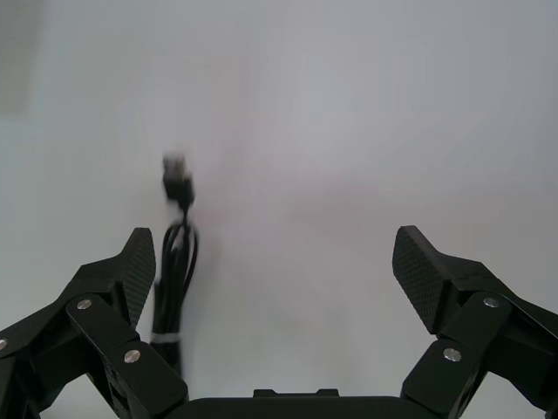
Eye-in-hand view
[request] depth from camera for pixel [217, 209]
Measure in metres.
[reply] Around 0.231 metres.
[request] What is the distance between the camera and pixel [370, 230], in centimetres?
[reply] Around 24.1 centimetres.
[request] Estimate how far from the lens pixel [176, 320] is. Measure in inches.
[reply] Around 8.6 inches.
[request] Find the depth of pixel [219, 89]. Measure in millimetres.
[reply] Around 242 millimetres.
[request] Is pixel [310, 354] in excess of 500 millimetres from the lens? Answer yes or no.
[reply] No.
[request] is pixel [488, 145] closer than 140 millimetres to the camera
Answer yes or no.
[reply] No.
